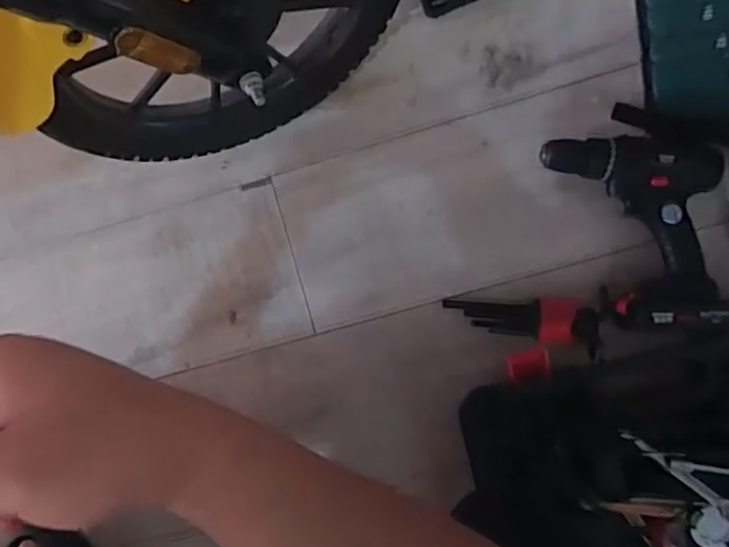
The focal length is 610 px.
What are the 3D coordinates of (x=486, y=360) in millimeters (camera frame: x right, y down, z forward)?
(138, 99, 731)

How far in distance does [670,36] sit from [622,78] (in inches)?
2.50

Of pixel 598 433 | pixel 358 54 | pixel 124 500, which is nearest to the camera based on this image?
pixel 124 500

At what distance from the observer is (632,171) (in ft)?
2.24

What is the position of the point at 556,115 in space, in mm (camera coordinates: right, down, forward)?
(218, -183, 716)

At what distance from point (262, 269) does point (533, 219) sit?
0.32 metres

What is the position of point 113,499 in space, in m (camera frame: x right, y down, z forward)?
(-0.089, 0.079, 0.213)

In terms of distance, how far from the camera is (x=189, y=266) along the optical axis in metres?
0.73

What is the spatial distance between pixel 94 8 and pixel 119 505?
11.93 inches

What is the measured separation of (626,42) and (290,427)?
0.58 metres

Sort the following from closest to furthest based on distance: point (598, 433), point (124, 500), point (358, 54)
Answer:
1. point (124, 500)
2. point (358, 54)
3. point (598, 433)

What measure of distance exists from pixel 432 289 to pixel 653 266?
0.24m

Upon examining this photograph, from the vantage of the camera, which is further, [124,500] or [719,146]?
[719,146]

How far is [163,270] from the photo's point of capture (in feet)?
2.40

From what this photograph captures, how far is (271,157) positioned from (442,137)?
205 millimetres

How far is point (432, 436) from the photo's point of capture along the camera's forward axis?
2.391 feet

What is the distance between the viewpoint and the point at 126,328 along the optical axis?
0.74 metres

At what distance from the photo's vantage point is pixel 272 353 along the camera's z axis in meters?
0.72

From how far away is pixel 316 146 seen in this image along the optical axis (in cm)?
72.8

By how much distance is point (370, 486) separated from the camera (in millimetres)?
289

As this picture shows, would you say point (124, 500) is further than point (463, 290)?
No

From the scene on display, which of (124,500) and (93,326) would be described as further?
(93,326)

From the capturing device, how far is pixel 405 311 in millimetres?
720
